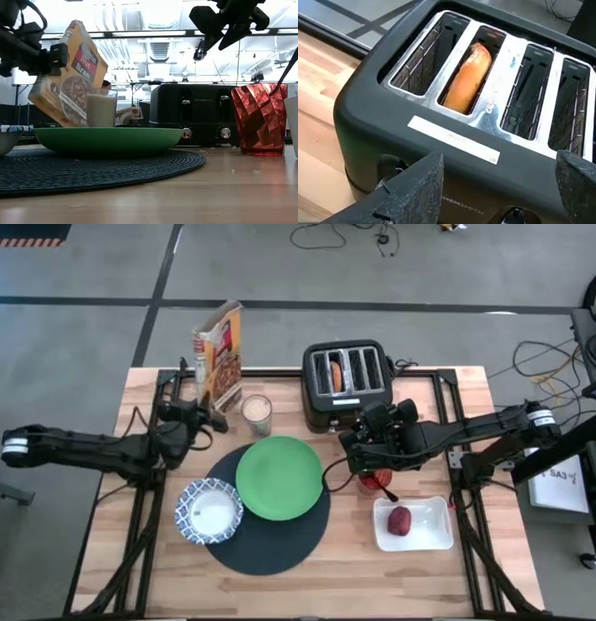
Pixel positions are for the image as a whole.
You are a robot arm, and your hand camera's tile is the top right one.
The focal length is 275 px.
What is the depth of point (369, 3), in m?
2.098
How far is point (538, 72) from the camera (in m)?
0.319
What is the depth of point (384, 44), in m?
0.254
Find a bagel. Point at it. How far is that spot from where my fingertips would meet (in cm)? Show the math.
Where the fingertips would meet: pixel (509, 166), depth ≈ 10.9 cm
Bagel: pixel (468, 75), depth ≈ 26.1 cm
Ahead = object depth - fingertip depth = 26.1 - 10.9 = 15.2 cm
Right of the fingertips ≈ -2.4 cm
Down from the fingertips ≈ -6.0 cm
Straight-line distance = √(ahead² + right² + down²) = √(15.2² + (-2.4)² + (-6.0)²) = 16.5 cm
